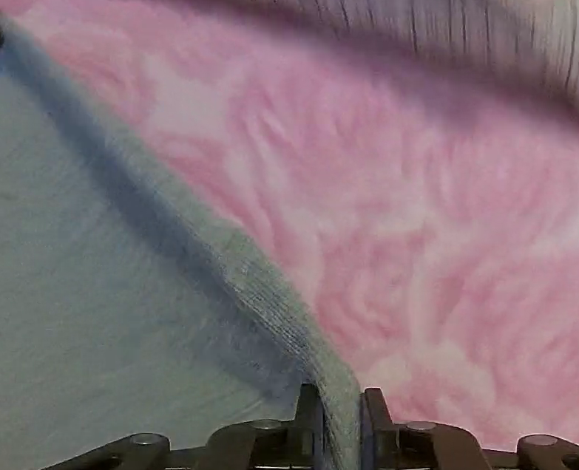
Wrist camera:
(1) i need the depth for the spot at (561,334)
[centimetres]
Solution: 22.5
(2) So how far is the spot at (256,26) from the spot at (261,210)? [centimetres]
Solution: 16.4
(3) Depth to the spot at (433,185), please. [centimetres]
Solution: 27.4
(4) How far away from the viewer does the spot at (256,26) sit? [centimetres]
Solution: 35.2
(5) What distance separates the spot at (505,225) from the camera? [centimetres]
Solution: 26.2
